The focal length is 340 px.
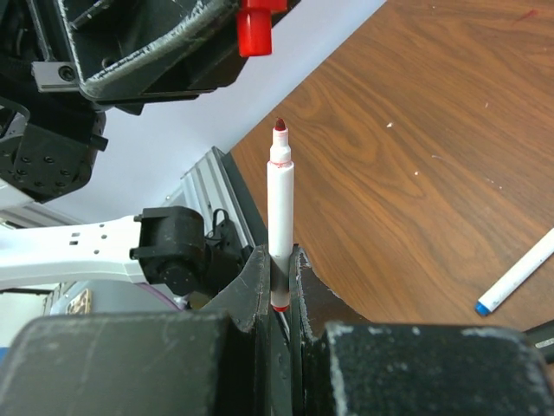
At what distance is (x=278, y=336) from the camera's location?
0.395 m

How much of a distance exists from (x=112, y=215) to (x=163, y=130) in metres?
0.220

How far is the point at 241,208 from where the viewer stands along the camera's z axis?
54.9 centimetres

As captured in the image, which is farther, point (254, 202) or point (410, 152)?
point (254, 202)

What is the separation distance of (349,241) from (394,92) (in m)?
0.218

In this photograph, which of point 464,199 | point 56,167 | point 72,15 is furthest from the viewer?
point 464,199

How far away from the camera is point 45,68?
127 mm

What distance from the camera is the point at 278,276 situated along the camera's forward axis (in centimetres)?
12.8

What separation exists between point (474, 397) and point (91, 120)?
0.893ft

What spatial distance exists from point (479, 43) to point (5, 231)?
0.574 meters

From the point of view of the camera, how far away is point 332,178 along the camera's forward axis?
17.97 inches

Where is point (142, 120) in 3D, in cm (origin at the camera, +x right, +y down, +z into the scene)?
(-24.6, -16.2, 59.0)

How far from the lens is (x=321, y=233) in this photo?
16.82 inches

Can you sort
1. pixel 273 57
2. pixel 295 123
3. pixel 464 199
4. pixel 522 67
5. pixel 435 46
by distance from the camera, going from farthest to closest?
pixel 273 57
pixel 295 123
pixel 435 46
pixel 522 67
pixel 464 199

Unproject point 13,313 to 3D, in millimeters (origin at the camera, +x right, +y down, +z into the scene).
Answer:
(-1690, 624, 2101)

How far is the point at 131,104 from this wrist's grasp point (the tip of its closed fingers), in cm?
9.5

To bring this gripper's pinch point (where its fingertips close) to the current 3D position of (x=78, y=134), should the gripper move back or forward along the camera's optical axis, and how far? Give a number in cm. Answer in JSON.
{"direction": "forward", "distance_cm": 8.2}

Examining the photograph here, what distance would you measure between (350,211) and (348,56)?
289 millimetres

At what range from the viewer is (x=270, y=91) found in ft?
2.078

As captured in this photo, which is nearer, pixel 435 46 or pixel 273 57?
pixel 435 46

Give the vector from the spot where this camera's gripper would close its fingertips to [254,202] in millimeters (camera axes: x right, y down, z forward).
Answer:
(-44, -35, 384)

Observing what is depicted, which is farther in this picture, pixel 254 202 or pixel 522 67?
pixel 254 202

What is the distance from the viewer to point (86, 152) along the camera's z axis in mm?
238

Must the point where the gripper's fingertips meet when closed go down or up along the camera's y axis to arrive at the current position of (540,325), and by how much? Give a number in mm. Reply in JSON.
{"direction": "down", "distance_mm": 67}

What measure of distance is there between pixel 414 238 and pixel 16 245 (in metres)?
0.404

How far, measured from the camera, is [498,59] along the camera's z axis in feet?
1.263

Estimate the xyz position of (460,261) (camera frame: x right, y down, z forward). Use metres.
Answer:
(0.165, 0.045, 0.315)
